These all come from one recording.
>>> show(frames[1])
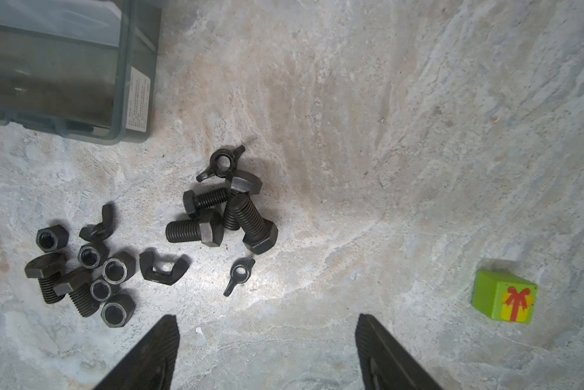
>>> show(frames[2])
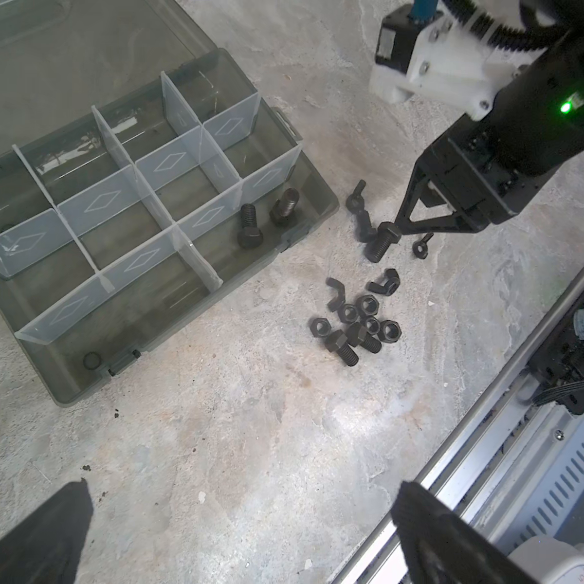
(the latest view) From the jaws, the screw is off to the right as seen in the photo.
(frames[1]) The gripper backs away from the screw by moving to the right.
